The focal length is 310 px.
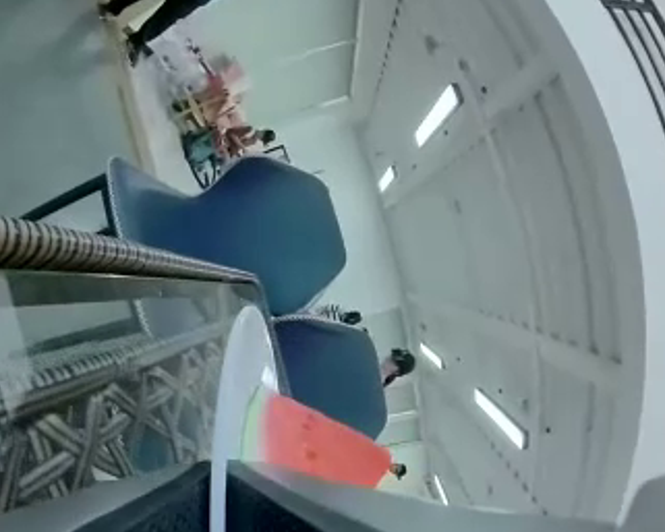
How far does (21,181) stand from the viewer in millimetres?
647

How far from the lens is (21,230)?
0.073 m

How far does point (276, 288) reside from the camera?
864 mm

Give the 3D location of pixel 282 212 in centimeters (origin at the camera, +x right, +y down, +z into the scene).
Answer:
(-13.8, -15.8, 91.6)

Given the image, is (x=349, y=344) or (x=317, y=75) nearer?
(x=349, y=344)

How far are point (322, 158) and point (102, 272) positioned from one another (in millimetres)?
6543

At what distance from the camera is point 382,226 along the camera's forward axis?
654.4 cm

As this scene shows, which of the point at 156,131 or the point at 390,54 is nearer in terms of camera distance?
the point at 156,131

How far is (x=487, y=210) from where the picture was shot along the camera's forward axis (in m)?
3.498

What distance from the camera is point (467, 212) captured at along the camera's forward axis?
12.975ft

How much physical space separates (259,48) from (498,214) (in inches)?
133.34

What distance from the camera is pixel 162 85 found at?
9.672ft

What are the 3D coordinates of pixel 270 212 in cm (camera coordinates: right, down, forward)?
(-17.2, -15.8, 90.3)

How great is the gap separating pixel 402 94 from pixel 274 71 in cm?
187.0

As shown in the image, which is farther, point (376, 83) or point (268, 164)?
point (376, 83)

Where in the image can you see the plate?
(241, 408)

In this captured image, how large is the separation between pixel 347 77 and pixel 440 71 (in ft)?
7.534

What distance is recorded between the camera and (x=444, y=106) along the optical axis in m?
2.990
